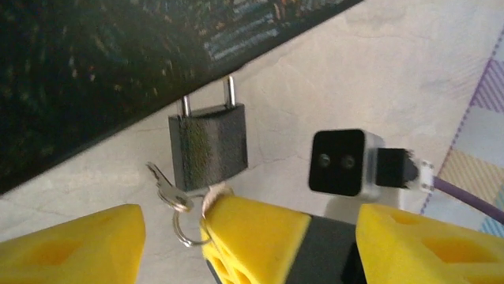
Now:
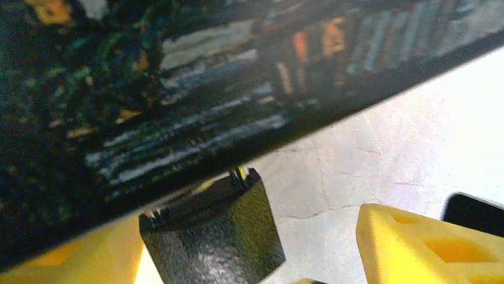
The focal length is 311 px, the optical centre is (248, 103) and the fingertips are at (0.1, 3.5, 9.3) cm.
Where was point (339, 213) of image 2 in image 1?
[272, 166]
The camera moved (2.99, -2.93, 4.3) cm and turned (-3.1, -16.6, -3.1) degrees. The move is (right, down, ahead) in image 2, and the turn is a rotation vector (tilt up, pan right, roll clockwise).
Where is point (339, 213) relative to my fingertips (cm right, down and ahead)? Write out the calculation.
Match in image 1: (272, 166)
Lens distortion: small
Without the rotation = (272, 166) rotated by (3.1, 16.6, 3.1) degrees = (363, 156)
Parallax in y = 156 − 213 = -57 px
Pixels from centre = 156 − 103 = 53 px
Depth = (focal length × move down − pixels from centre × move ahead) ÷ parallax = (311 × (-2.93) − 53 × 4.3) ÷ (-57) = (-911.23 − 227.9) ÷ (-57) = -1139.13 ÷ (-57) = 20.0 cm
Right of the camera = (x − centre x) × depth ÷ focal length = (339 − 248) × 20.0 ÷ 311 = 5.9 cm
Down from the camera = (y − centre y) × depth ÷ focal length = (213 − 103) × 20.0 ÷ 311 = 7.1 cm
Offset = (right, down, depth) − fingertips = (5.9, 7.1, 20.0) − (0.1, 3.5, 9.3) = (5.8, 3.6, 10.7) cm
Between the fingers? no
